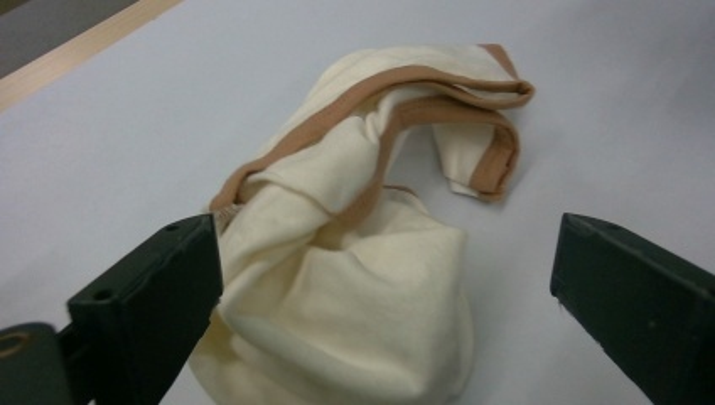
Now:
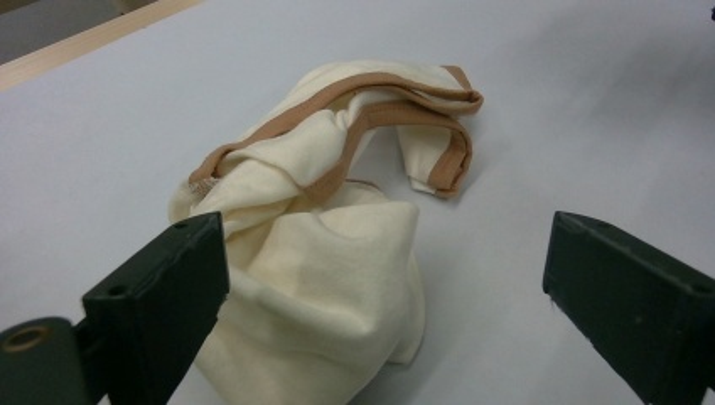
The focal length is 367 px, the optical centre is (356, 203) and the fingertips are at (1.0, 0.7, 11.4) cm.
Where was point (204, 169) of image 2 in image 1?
[225, 196]
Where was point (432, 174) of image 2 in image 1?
[474, 176]
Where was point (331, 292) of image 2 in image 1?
[375, 346]
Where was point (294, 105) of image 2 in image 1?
[318, 109]
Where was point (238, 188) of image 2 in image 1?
[263, 223]
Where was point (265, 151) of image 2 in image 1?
[290, 174]
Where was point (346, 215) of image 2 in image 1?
[385, 246]
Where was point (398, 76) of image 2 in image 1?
[435, 70]
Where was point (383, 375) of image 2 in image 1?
out of view
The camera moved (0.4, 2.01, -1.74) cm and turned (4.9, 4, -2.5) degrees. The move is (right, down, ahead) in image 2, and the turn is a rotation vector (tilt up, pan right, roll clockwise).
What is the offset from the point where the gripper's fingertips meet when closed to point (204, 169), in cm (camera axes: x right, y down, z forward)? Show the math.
Same point in image 1: (225, 196)
Lens distortion: small
With the camera's turn undone = (225, 196) rotated by (-4.9, -4, 2.5) degrees = (195, 221)
Disparity in y = 221 - 169 = 52 px
Pixels from centre = 221 - 203 = 18 px
Depth = (focal length × move down - pixels from centre × move ahead) / disparity = (367 × 2.01 - 18 × (-1.74)) / 52 = (737.67 - (-31.32)) / 52 = 768.99 / 52 = 14.8 cm
Right of the camera = (x - centre x) × depth / focal length = (204 - 356) × 14.8 / 367 = -6.1 cm
Down from the camera = (y - centre y) × depth / focal length = (169 - 203) × 14.8 / 367 = -1.4 cm
From the fingertips = (right, down, depth) - fingertips = (-6.1, -1.4, 14.8) - (1.0, 0.7, 11.4) = (-7.1, -2.1, 3.4) cm
Is that point where the fingertips would close? no
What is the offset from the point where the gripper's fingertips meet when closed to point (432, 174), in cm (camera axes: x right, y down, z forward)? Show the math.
Same point in image 1: (474, 176)
Lens distortion: small
With the camera's turn undone = (474, 176) rotated by (-4.9, -4, 2.5) degrees = (446, 212)
Disparity in y = 212 - 174 = 38 px
Pixels from centre = 212 - 203 = 9 px
Depth = (focal length × move down - pixels from centre × move ahead) / disparity = (367 × 2.01 - 9 × (-1.74)) / 38 = (737.67 - (-15.66)) / 38 = 753.33 / 38 = 19.8 cm
Right of the camera = (x - centre x) × depth / focal length = (432 - 356) × 19.8 / 367 = 4.1 cm
Down from the camera = (y - centre y) × depth / focal length = (174 - 203) × 19.8 / 367 = -1.6 cm
From the fingertips = (right, down, depth) - fingertips = (4.1, -1.6, 19.8) - (1.0, 0.7, 11.4) = (3.1, -2.3, 8.4) cm
Is that point where the fingertips would close? no
